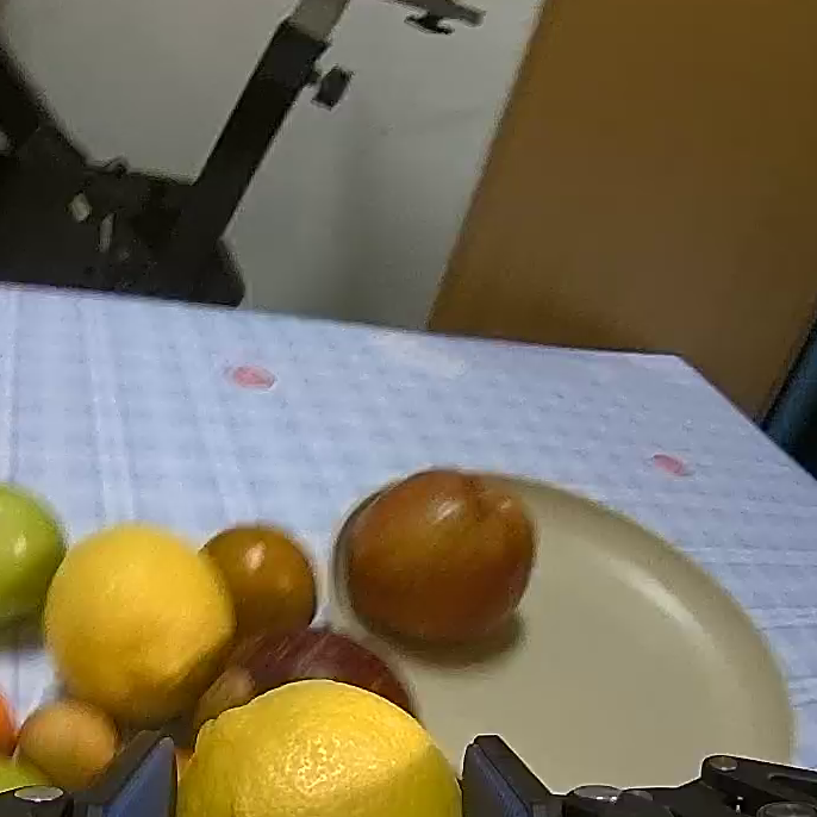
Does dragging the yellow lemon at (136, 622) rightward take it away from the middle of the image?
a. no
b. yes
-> a
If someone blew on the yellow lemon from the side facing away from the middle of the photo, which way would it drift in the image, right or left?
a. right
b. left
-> a
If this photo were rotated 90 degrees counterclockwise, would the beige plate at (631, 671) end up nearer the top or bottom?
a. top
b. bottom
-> a
